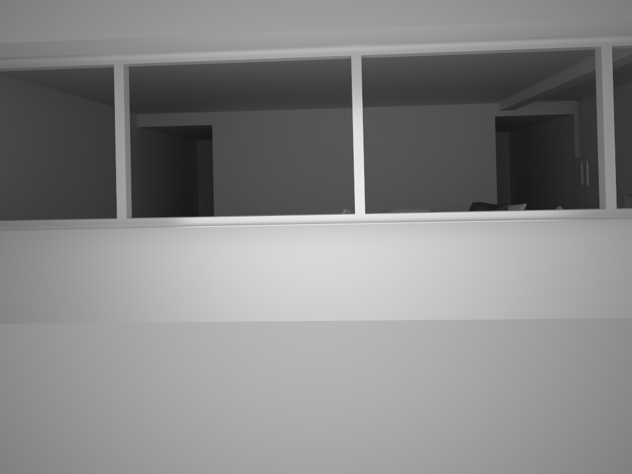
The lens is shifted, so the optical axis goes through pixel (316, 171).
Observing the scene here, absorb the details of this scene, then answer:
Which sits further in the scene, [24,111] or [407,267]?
[24,111]

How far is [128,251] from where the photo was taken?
15.7ft

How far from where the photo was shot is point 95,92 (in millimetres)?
7679

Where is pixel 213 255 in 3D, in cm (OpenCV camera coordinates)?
(-89, 73, 472)

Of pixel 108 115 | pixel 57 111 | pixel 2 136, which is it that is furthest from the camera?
pixel 108 115

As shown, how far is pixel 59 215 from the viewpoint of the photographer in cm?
737

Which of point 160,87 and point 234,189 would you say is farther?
point 234,189

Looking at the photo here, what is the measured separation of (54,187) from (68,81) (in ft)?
4.88

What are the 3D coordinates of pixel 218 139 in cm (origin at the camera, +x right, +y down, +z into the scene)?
(-183, -60, 1017)

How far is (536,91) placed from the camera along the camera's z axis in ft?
25.9

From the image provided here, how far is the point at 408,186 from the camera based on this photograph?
9.96 metres

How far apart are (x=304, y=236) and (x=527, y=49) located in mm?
2366

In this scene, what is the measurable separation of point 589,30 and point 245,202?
686 centimetres

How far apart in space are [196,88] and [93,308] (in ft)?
11.9

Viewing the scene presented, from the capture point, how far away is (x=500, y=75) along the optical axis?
23.2 ft

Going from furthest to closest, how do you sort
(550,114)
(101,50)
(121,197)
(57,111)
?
(550,114) > (57,111) > (101,50) > (121,197)

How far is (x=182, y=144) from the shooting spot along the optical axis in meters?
12.9

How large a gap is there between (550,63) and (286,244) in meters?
3.92

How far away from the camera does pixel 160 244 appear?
4.75m

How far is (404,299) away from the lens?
15.2ft

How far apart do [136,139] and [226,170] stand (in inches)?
70.1

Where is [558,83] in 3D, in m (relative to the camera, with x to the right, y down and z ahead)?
(3.16, -1.15, 7.09)

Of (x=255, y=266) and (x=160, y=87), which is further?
(x=160, y=87)
